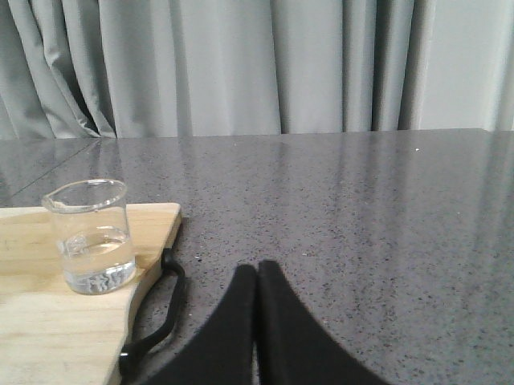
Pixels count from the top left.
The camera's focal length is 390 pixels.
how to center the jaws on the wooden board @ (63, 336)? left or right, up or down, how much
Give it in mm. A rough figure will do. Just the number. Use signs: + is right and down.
(-106, 82)
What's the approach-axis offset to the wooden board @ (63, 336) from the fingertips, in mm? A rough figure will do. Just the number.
76
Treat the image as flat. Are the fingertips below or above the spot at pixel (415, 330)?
above
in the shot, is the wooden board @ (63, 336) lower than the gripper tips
yes
